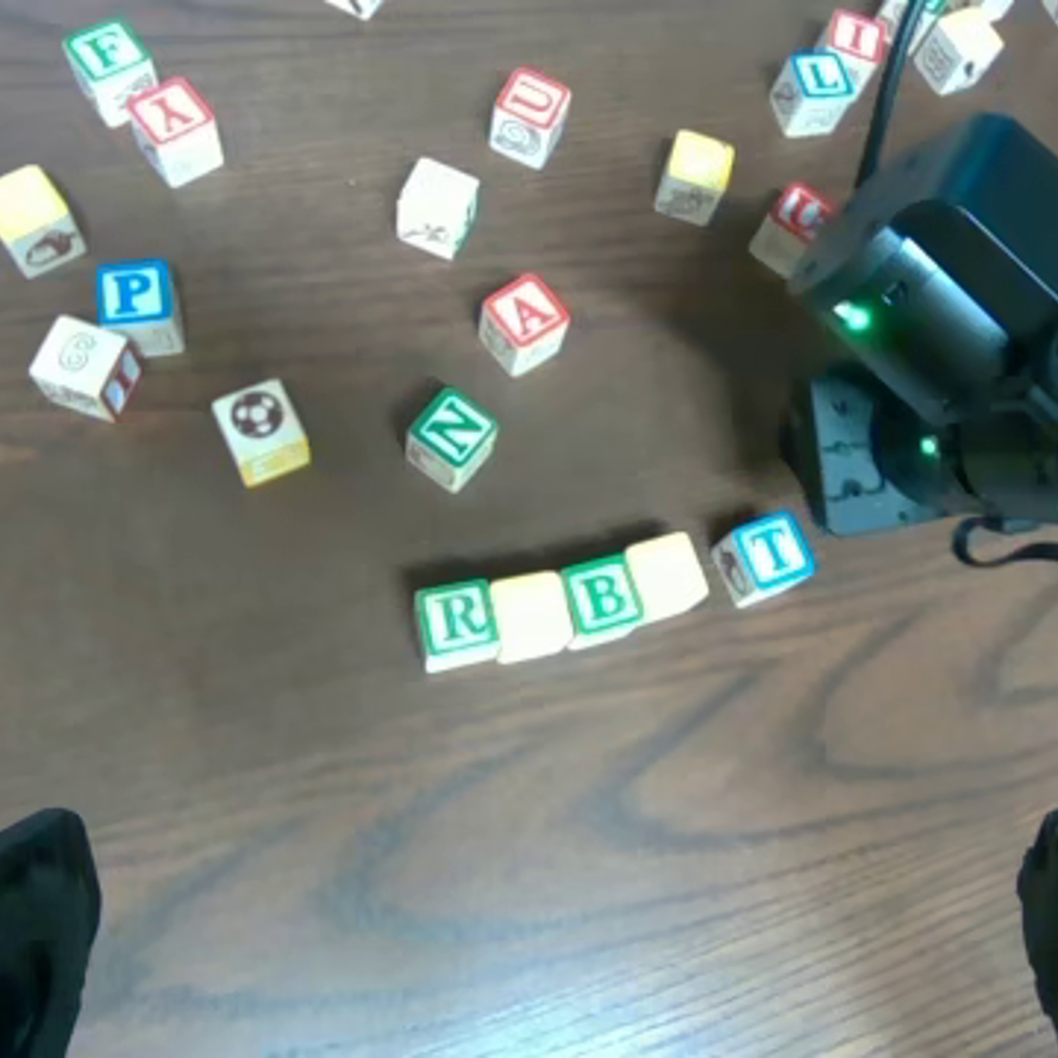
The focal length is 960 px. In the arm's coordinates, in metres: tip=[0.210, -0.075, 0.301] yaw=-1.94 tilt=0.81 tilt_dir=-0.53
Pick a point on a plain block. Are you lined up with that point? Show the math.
Plain block: pixel (260, 421)
Where the gripper would land, going straight down: (415, 866)
Error right in the image ~ -0.076 m
Error up in the image ~ 0.175 m
Image right, in the arm's axes = (cos(yaw), sin(yaw)) = (cos(-1.94), sin(-1.94)) = (-0.361, -0.933)
Image up, in the arm's axes = (-sin(yaw), cos(yaw)) = (0.933, -0.361)
Move = error right * image right + error up * image up = -0.076 * (-0.361, -0.933) + 0.175 * (0.933, -0.361) = (0.191, 0.008) m
Target = tip + move = (0.210, -0.075) + (0.191, 0.008) = (0.401, -0.067) m
Distance to move = sqrt(0.191**2 + 0.008**2) = 0.191 m
Lined up (within 0.02 m)? 0.191 >= 0.02, so no
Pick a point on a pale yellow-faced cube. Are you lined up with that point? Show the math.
Pale yellow-faced cube: pixel (527, 598)
Where the gripper would land, going straight down: (415, 866)
Error right in the image ~ 0.039 m
Error up in the image ~ 0.105 m
Image right, in the arm's axes = (cos(yaw), sin(yaw)) = (cos(-1.94), sin(-1.94)) = (-0.361, -0.933)
Image up, in the arm's axes = (-sin(yaw), cos(yaw)) = (0.933, -0.361)
Move = error right * image right + error up * image up = 0.039 * (-0.361, -0.933) + 0.105 * (0.933, -0.361) = (0.084, -0.074) m
Target = tip + move = (0.210, -0.075) + (0.084, -0.074) = (0.294, -0.149) m
Distance to move = sqrt(0.084**2 + (-0.074)**2) = 0.112 m
Lined up (within 0.02 m)? 0.112 >= 0.02, so no
